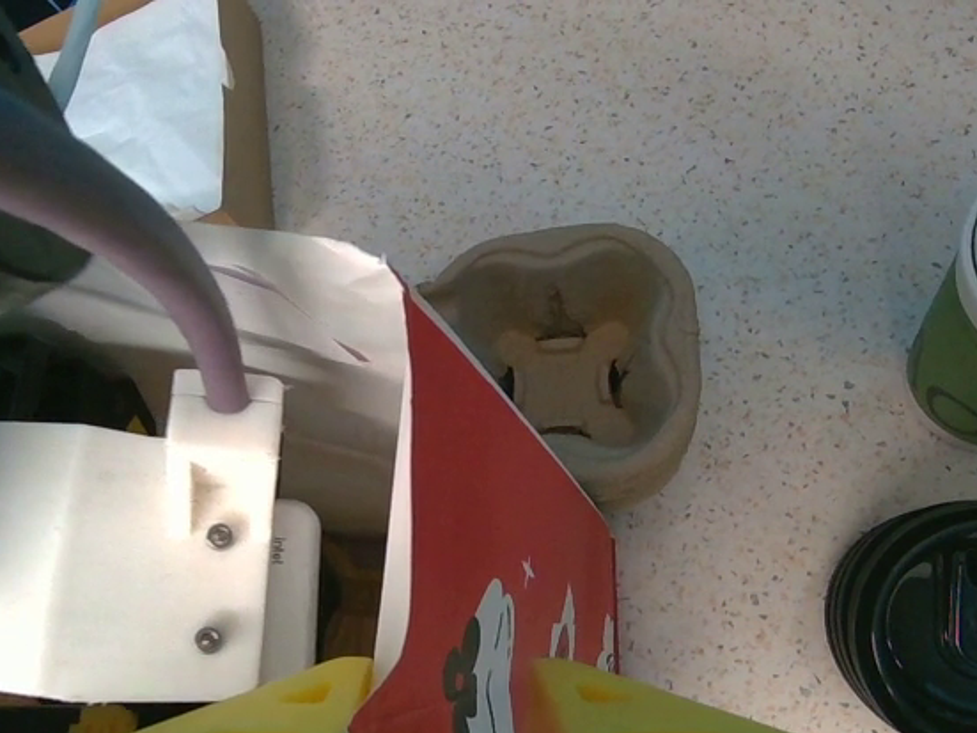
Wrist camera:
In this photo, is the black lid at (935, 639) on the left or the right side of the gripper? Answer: right
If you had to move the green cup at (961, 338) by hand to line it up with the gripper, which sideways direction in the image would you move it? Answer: left
